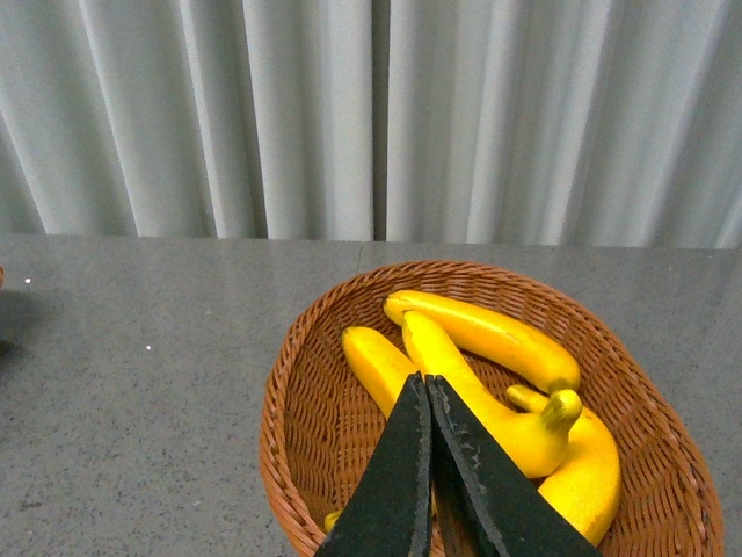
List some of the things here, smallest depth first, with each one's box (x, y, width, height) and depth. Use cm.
1. yellow banana: [507, 385, 114, 162], 25.3 cm
2. yellow banana: [402, 311, 180, 167], 25.5 cm
3. brown wicker basket: [260, 261, 463, 296], 32.1 cm
4. yellow banana: [342, 326, 75, 92], 34.3 cm
5. yellow banana: [384, 290, 196, 103], 36.8 cm
6. white curtain: [0, 0, 742, 248], 59.5 cm

